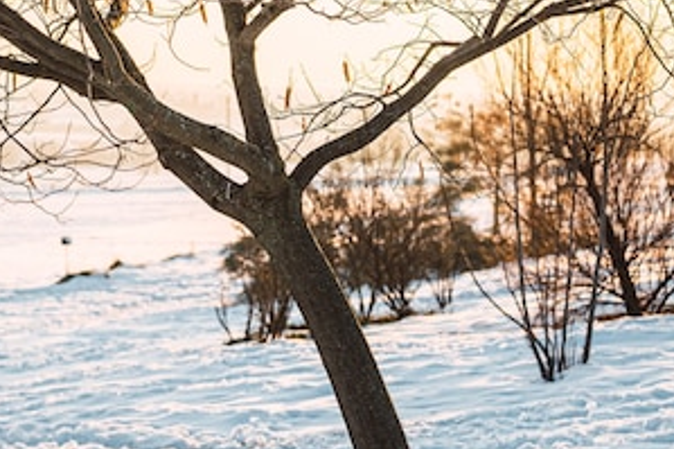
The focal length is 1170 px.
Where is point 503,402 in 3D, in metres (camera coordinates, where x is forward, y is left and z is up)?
(11.42, -1.54, -1.66)

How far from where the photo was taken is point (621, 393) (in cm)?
1090

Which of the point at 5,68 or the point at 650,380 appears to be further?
the point at 650,380

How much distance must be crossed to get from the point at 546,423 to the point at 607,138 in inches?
125

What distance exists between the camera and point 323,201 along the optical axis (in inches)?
812

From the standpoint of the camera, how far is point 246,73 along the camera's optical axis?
620 centimetres

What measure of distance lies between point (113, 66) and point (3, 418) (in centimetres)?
970

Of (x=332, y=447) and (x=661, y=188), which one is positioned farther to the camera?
(x=661, y=188)

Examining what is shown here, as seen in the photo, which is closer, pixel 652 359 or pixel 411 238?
pixel 652 359

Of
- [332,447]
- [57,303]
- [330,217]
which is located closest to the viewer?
[332,447]

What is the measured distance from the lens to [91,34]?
4.75 meters

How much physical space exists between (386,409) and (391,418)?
53mm

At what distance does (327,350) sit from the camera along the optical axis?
20.1 ft

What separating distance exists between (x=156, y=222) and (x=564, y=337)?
44450 millimetres

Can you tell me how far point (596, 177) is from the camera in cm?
1451

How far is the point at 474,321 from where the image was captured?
680 inches

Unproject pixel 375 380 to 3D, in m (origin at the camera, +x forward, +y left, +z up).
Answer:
(6.09, -0.19, -0.79)

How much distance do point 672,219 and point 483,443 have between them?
597 centimetres

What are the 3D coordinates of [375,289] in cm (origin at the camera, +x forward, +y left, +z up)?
(2055, -64, -112)

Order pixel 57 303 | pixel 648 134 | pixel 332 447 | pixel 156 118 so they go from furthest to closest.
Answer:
pixel 57 303 > pixel 648 134 > pixel 332 447 > pixel 156 118

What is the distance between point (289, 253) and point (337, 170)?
48.9 ft

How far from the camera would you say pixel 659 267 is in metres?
16.6

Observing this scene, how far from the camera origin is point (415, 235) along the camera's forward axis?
2153 cm
